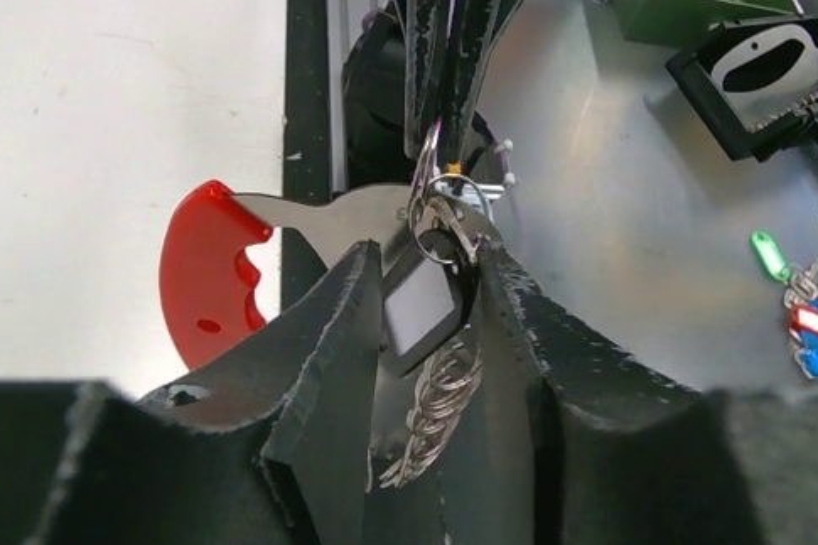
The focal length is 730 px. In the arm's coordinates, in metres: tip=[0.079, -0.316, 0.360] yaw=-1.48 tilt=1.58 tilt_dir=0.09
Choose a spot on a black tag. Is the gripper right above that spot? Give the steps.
Black tag: pixel (422, 309)
Spot straight below the gripper: (432, 261)
Gap right in the picture ≈ 0.001 m
Gap up in the picture ≈ -0.005 m
Picture right, in the arm's axes = (cos(yaw), sin(yaw)) = (cos(-1.48), sin(-1.48)) = (0.091, -0.996)
Picture up, in the arm's axes = (-sin(yaw), cos(yaw)) = (0.996, 0.091)
Move = gap right · picture right + gap up · picture up = 0.001 · (0.091, -0.996) + (-0.005) · (0.996, 0.091) = (-0.005, -0.001) m
Goal = tip + move = (0.079, -0.316) + (-0.005, -0.001) = (0.074, -0.317) m
Distance to move = √((-0.005)² + (-0.001)²) = 0.005 m
Lined up (within 0.02 m)? 0.005 < 0.02, so yes
